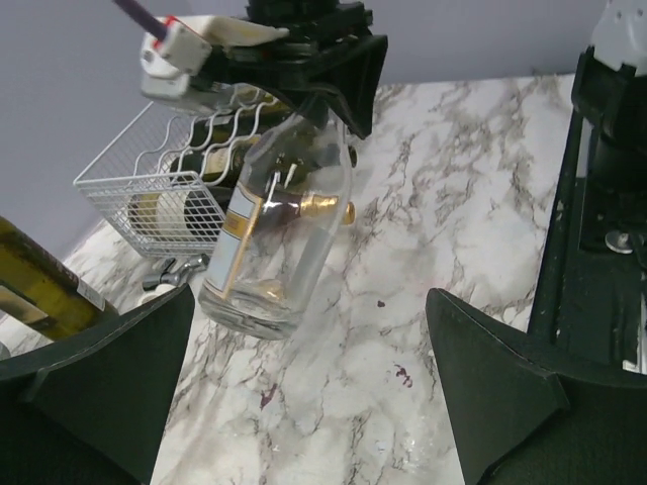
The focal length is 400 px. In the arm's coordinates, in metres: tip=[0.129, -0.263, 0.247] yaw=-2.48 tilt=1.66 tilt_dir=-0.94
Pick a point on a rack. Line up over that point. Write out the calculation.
Rack: pixel (167, 212)
Going straight down, the gripper lands at: (405, 476)
Gap right in the image ≈ -0.263 m
Gap up in the image ≈ 0.319 m
Image right, in the arm's axes = (cos(yaw), sin(yaw)) = (cos(-2.48), sin(-2.48)) = (-0.789, -0.614)
Image up, in the arm's axes = (-sin(yaw), cos(yaw)) = (0.614, -0.789)
Move = gap right × image right + gap up × image up = -0.263 × (-0.789, -0.614) + 0.319 × (0.614, -0.789) = (0.403, -0.090) m
Goal = tip + move = (0.129, -0.263) + (0.403, -0.090) = (0.532, -0.353) m
Distance to move = √(0.403² + (-0.090)²) = 0.413 m
Lined up before moving (within 0.02 m)? 0.413 ≥ 0.02, so no
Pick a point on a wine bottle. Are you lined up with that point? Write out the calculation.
Wine bottle: pixel (43, 295)
Going straight down, the gripper lands at: (405, 476)
Gap right in the image ≈ -0.355 m
Gap up in the image ≈ 0.177 m
Image right, in the arm's axes = (cos(yaw), sin(yaw)) = (cos(-2.48), sin(-2.48)) = (-0.789, -0.614)
Image up, in the arm's axes = (-sin(yaw), cos(yaw)) = (0.614, -0.789)
Move = gap right × image right + gap up × image up = -0.355 × (-0.789, -0.614) + 0.177 × (0.614, -0.789) = (0.389, 0.078) m
Goal = tip + move = (0.129, -0.263) + (0.389, 0.078) = (0.518, -0.185) m
Distance to move = √(0.389² + 0.078²) = 0.397 m
Lined up (within 0.02 m)? 0.397 ≥ 0.02, so no
